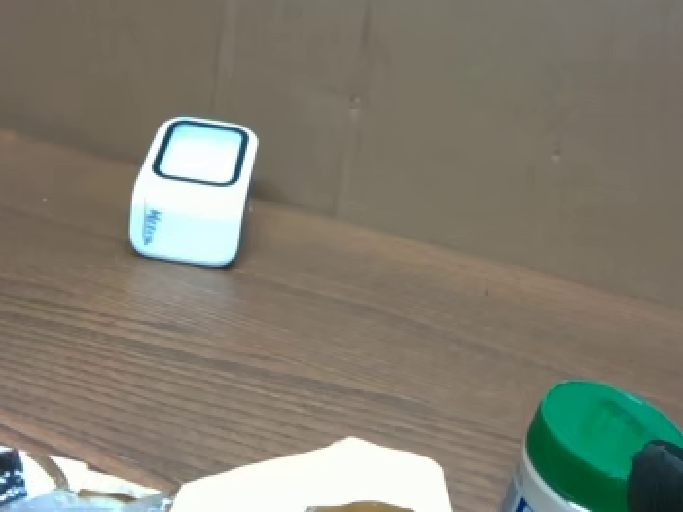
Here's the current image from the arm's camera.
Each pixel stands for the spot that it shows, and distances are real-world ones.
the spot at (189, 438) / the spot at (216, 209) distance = 20 centimetres
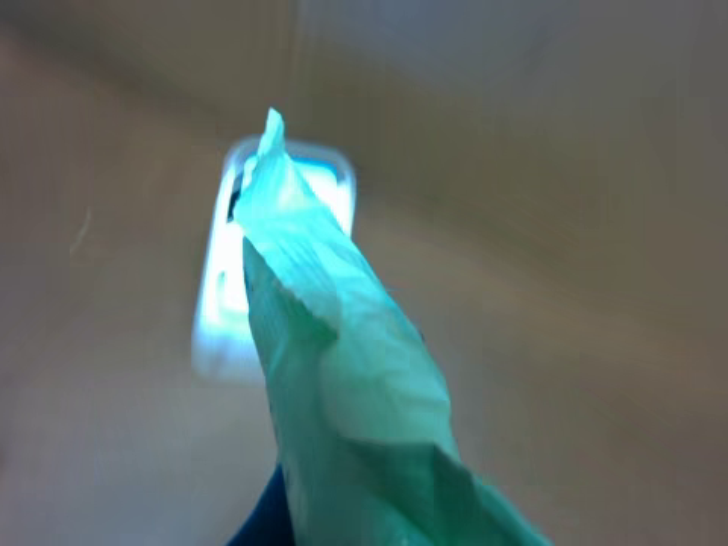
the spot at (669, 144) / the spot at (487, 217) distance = 15 centimetres
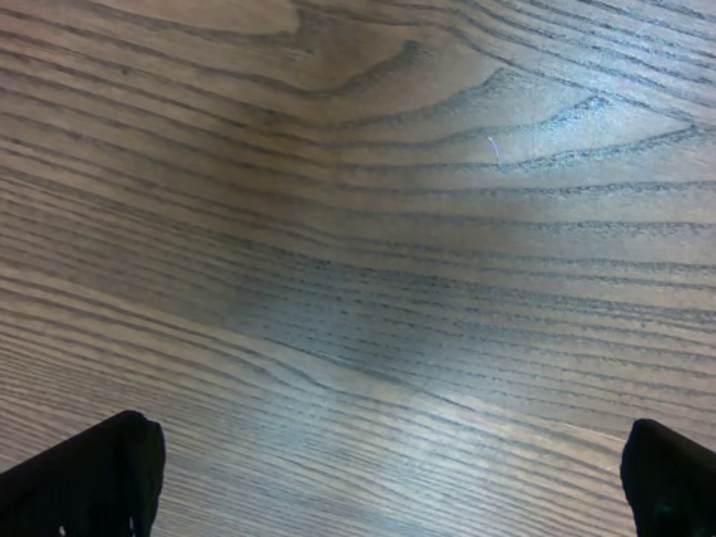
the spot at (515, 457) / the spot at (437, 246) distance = 10 centimetres
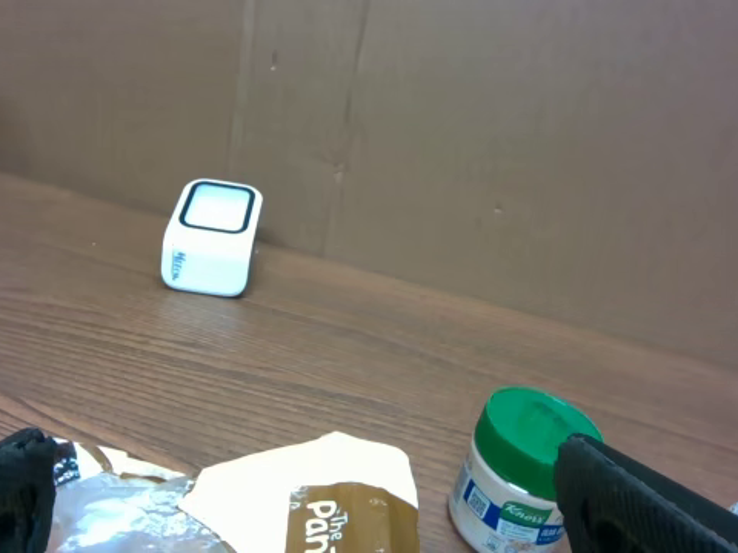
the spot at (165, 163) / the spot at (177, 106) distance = 8 centimetres
